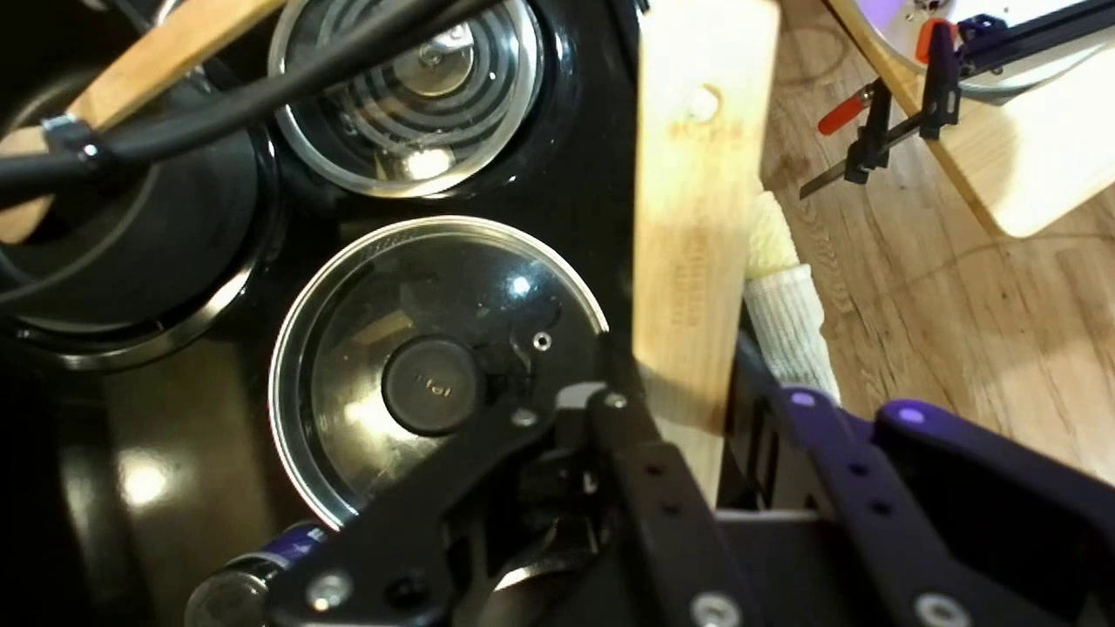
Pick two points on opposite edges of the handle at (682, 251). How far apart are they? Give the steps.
True size ≈ 2.5 cm
Edge pixels: (633, 250), (748, 254)
Size in pixels = sqrt((748 - 633)^2 + (254 - 250)^2) = 115 px
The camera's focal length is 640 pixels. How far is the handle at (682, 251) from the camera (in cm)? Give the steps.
Distance from the camera = focal length * true size / size in pixels = 640 * 2.5 / 115 = 13.9 cm
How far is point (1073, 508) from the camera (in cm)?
9.6
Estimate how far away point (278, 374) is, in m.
0.38
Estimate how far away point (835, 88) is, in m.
1.43
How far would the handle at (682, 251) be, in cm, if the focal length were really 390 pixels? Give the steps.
Distance from the camera = focal length * true size / size in pixels = 390 * 2.5 / 115 = 8.5 cm
